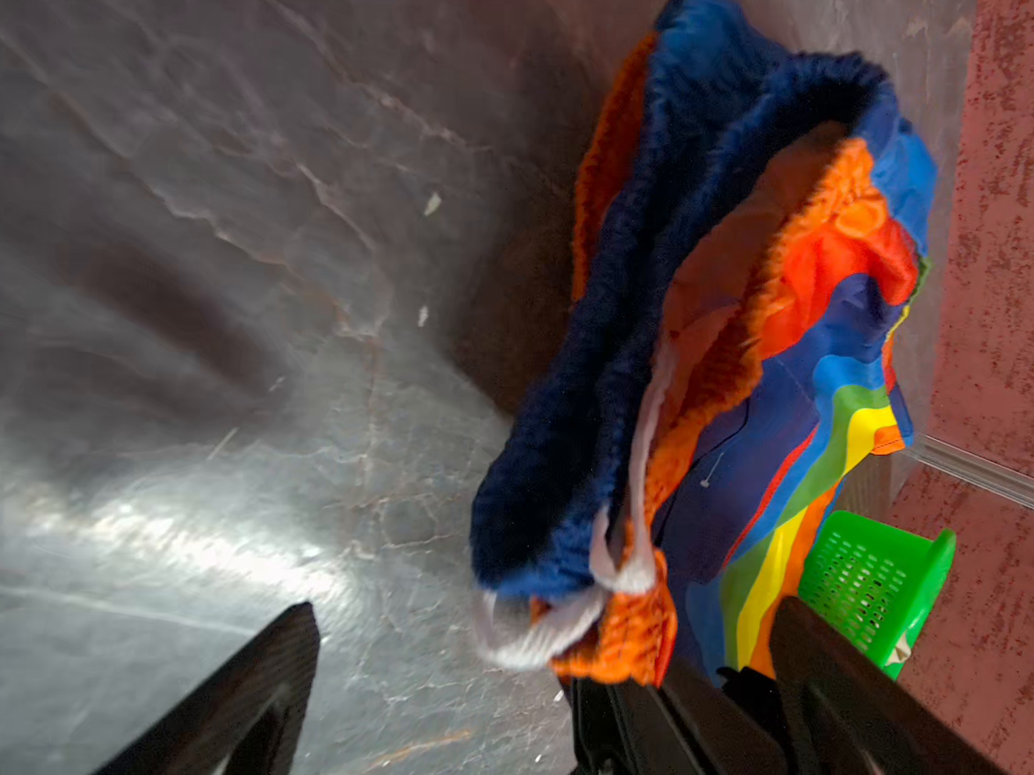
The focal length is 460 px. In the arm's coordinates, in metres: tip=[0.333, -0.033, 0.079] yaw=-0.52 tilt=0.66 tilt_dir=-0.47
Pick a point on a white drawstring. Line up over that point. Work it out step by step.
White drawstring: pixel (545, 638)
Where the gripper would land: (478, 553)
Offset right in the picture ≈ 0.005 m
Offset up in the picture ≈ -0.011 m
Picture right, in the arm's axes = (cos(yaw), sin(yaw)) = (cos(-0.52), sin(-0.52)) = (0.868, -0.497)
Picture up, in the arm's axes = (-sin(yaw), cos(yaw)) = (0.497, 0.868)
Move = offset right · picture right + offset up · picture up = 0.005 · (0.868, -0.497) + (-0.011) · (0.497, 0.868) = (-0.001, -0.012) m
New position = tip + move = (0.333, -0.033) + (-0.001, -0.012) = (0.332, -0.045) m
Distance to move = √((-0.001)² + (-0.012)²) = 0.012 m
Lined up already (within 0.02 m)? 0.012 < 0.02, so yes
